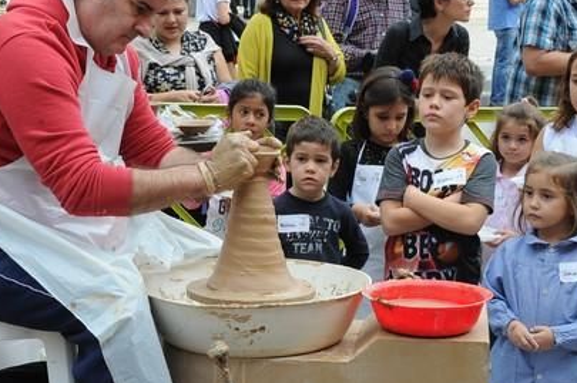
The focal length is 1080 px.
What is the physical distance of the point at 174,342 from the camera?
272 centimetres

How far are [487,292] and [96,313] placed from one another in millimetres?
989

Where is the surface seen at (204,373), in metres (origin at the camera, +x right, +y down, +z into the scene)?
(-0.21, 0.45, 2.68)

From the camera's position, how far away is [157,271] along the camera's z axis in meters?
3.01

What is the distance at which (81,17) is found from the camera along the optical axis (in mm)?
2843

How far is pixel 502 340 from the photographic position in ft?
10.9

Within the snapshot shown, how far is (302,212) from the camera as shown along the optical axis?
3.95 meters

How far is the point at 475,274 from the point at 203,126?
47.0 inches

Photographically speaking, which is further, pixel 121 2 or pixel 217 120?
pixel 217 120

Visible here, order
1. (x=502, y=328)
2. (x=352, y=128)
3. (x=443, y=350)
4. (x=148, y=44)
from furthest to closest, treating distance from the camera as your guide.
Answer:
(x=148, y=44) → (x=352, y=128) → (x=502, y=328) → (x=443, y=350)

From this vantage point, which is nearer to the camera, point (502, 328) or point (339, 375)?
point (339, 375)

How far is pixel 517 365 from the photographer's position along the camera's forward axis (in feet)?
10.7

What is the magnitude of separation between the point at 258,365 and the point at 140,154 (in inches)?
37.8

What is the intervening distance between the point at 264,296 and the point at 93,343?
46 centimetres

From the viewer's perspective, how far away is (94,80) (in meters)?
2.95

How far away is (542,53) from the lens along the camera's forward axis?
17.1 ft

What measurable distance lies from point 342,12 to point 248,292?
4.28 meters

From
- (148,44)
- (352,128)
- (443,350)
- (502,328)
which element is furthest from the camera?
(148,44)

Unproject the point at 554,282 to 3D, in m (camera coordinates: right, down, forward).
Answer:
(0.81, 0.28, 3.31)

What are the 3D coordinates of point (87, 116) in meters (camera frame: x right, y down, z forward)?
(-0.56, -0.21, 3.00)

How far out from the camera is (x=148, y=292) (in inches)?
109

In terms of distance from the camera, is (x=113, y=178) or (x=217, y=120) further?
(x=217, y=120)

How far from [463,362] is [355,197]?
183cm
